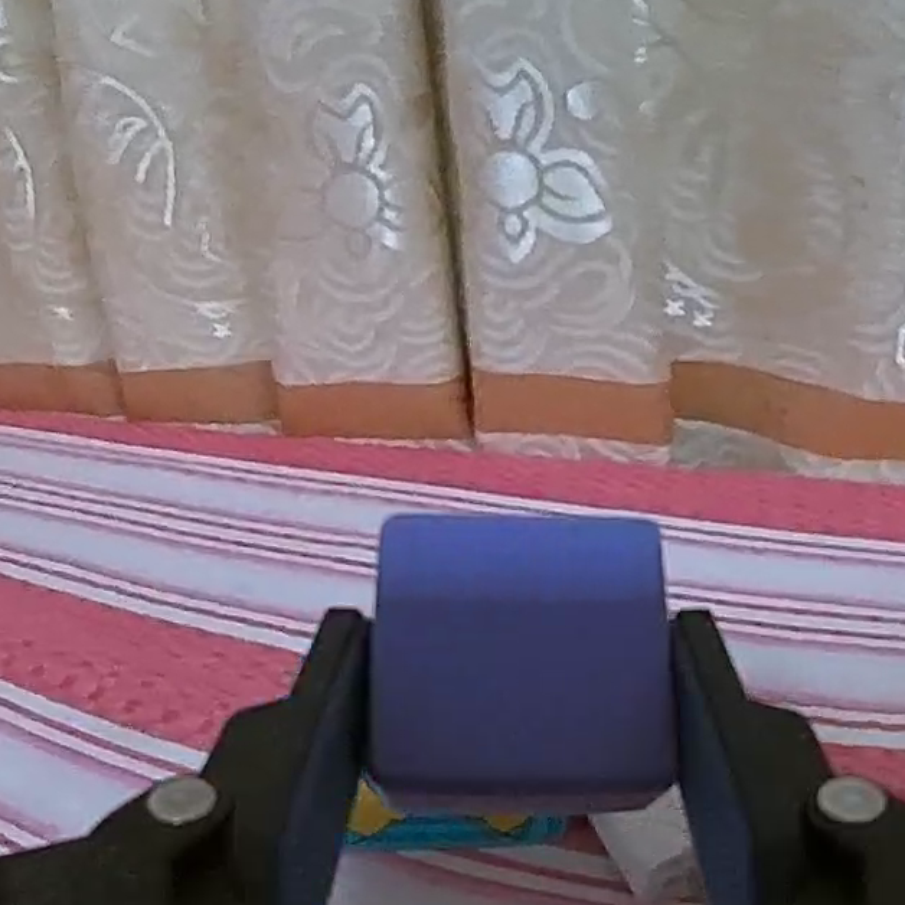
The purple-blue cube @ (522, 639) appears at a camera distance of 0.11 meters.
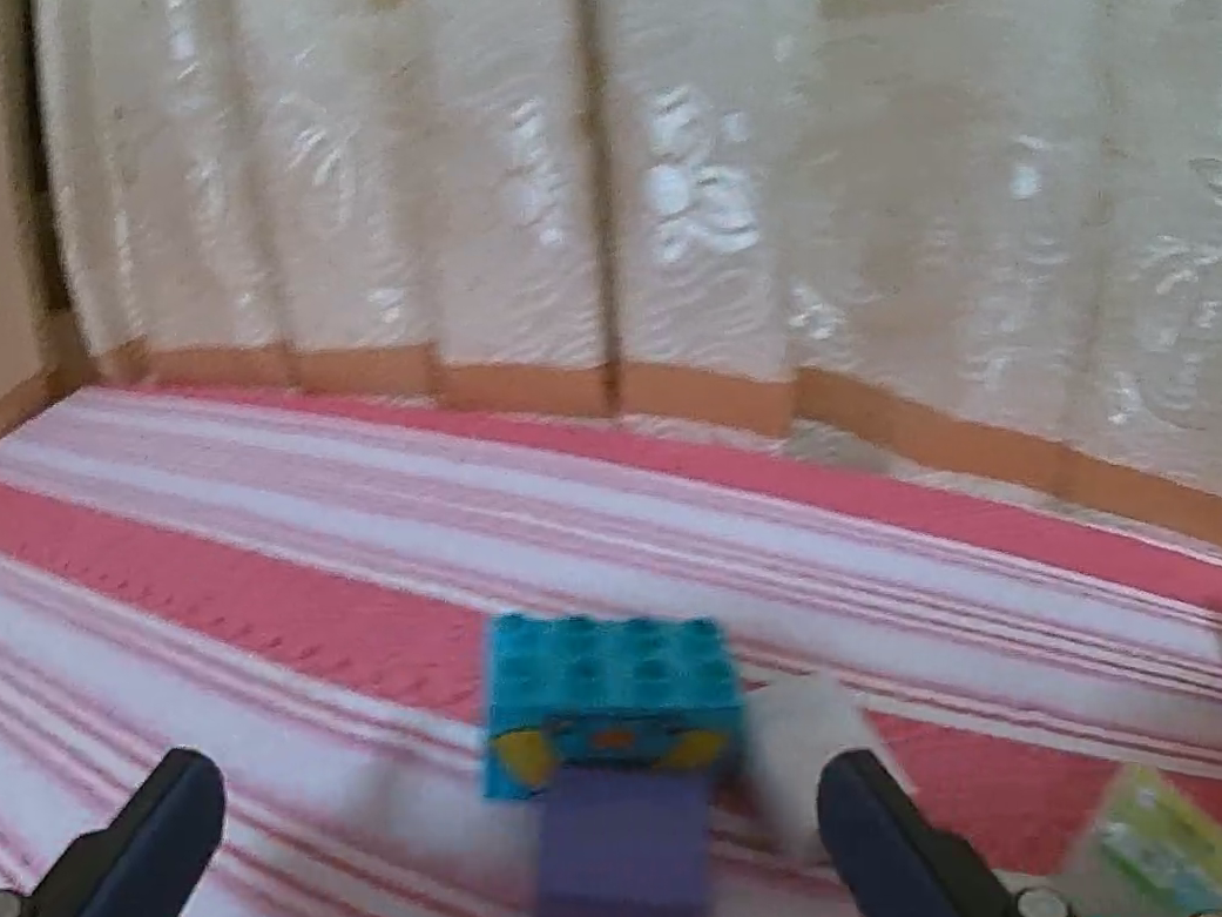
The blue block @ (646, 694) appears at a camera distance of 0.17 meters.
